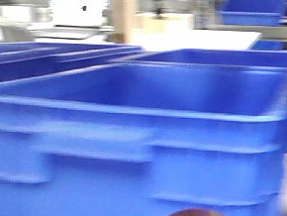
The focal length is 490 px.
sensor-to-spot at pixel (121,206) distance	17.3 in.
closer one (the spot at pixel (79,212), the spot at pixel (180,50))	The spot at pixel (79,212).
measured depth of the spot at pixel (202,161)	16.4 in.
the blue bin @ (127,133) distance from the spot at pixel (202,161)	2.7 in.
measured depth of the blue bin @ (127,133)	16.9 in.
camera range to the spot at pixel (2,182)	20.0 in.
